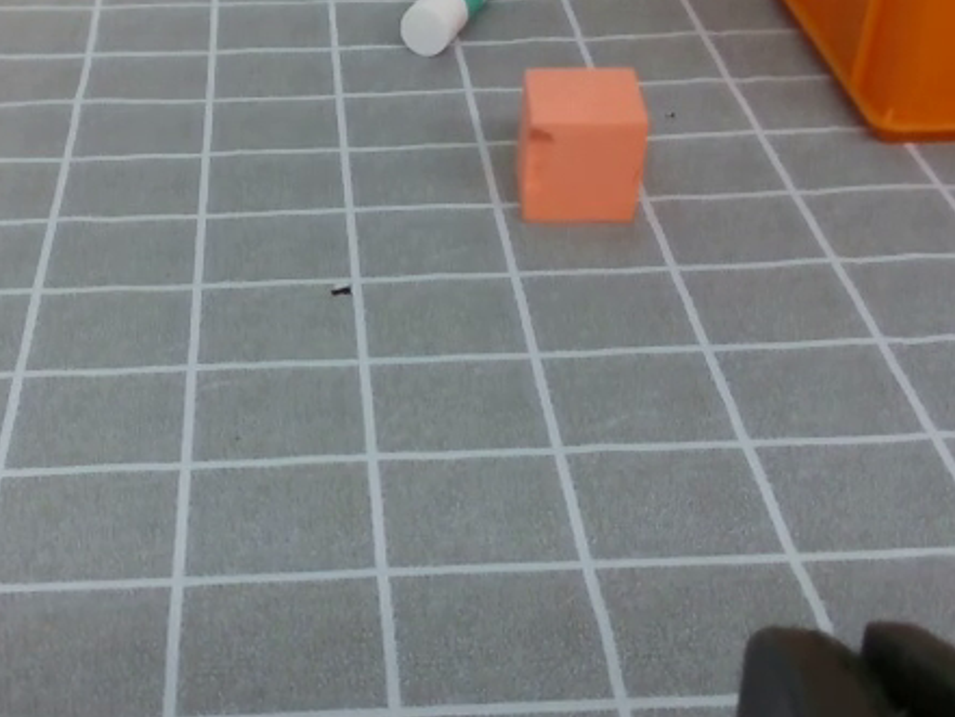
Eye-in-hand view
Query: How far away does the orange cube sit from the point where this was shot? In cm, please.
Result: Looks like 41.4 centimeters.
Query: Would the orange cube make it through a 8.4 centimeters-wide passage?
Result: yes
